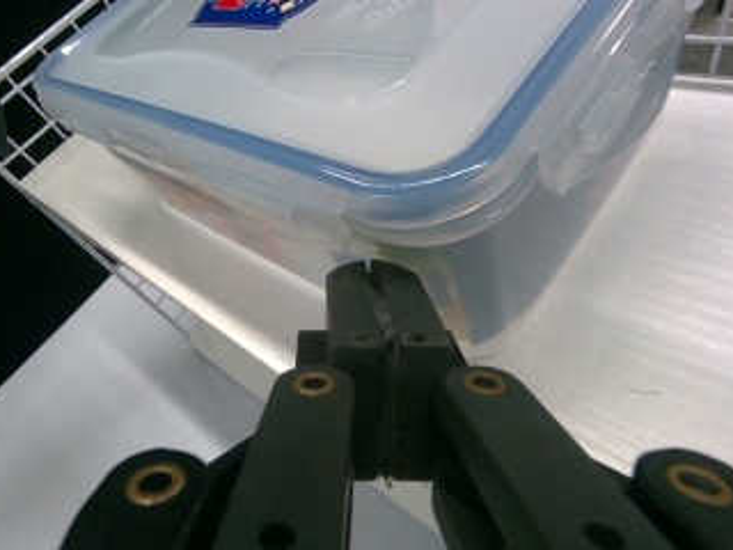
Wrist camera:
Q1. Point to the container, then give the depth in millimeters.
A1. (x=358, y=104), 100mm

Q2. Looking at this photo, is the point at (x=85, y=464) or the point at (x=418, y=528) farther from where the picture was taken? Answer in a sentence.
A2. Of the point at (x=85, y=464) and the point at (x=418, y=528), the more remote from the camera is the point at (x=85, y=464).

Q3. Taking depth into account, what's the distance between the point at (x=211, y=175) and the point at (x=255, y=143)? Answer in a sentence.
A3. A straight line from the point at (x=211, y=175) to the point at (x=255, y=143) would be 12mm long.

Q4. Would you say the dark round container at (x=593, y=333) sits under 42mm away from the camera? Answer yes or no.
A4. I don't see the dark round container anywhere in the frame.

